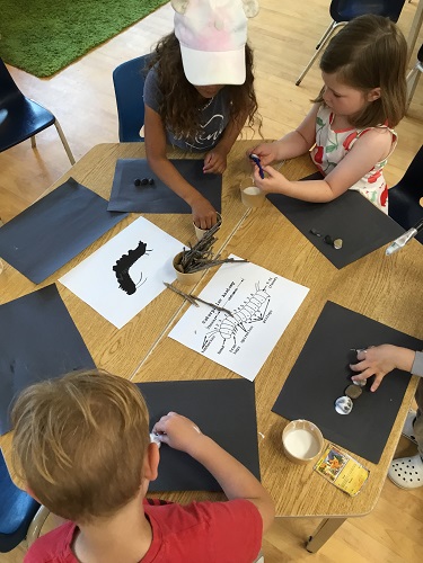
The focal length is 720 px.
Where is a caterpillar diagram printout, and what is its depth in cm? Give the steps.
Location: (245, 320)
Opposite edges: (195, 350), (290, 280)
Size in pixels = √((290 − 195)² + (350 − 280)²) = 118 px
Actual size ≈ 27.1 cm
Distance = focal length × actual size ÷ size in pixels = 720 × 27.1 ÷ 118 = 165.4 cm
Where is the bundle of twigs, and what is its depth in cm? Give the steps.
Location: (202, 255)
Opposite edges: (176, 267), (216, 240)
Size in pixels = √((216 − 176)² + (267 − 240)²) = 48 px
Actual size ≈ 11.3 cm
Distance = focal length × actual size ÷ size in pixels = 720 × 11.3 ÷ 48 = 169.5 cm
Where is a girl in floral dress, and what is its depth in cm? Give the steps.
Location: (347, 116)
Opposite edges: (309, 199), (390, 21)
Size in pixels = √((390 − 309)² + (199 − 21)²) = 196 px
Actual size ≈ 49.8 cm
Distance = focal length × actual size ÷ size in pixels = 720 × 49.8 ÷ 196 = 182.9 cm
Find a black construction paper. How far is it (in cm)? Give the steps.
Location: (340, 223)
Opposite edges: (267, 198), (394, 239)
Size in pixels = √((394 − 267)² + (239 − 198)²) = 133 px
Actual size ≈ 33.7 cm
Distance = focal length × actual size ÷ size in pixels = 720 × 33.7 ÷ 133 = 182.4 cm
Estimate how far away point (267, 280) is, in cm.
170.9
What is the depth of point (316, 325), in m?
1.63
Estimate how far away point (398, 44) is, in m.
1.73
